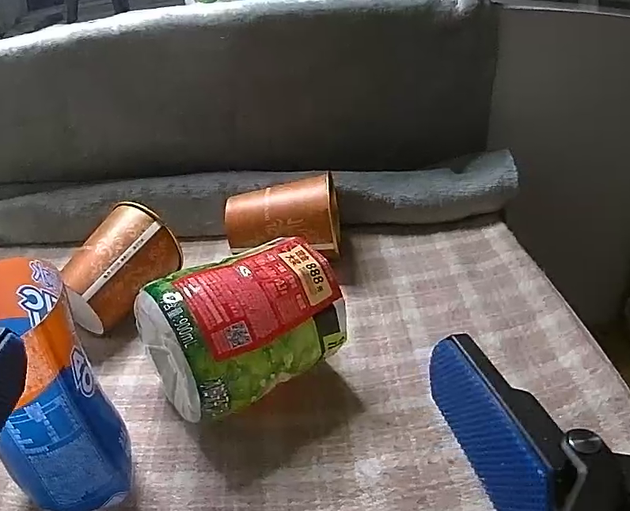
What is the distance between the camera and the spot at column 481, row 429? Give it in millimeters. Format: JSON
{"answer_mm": 93}

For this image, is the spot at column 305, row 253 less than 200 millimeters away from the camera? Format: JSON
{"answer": false}

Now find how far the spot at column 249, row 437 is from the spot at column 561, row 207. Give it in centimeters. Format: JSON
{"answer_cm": 44.2}

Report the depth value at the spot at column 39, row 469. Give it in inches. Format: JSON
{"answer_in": 6.8}

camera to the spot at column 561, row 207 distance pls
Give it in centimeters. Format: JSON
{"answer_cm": 51.9}

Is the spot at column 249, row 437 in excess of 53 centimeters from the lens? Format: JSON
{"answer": false}

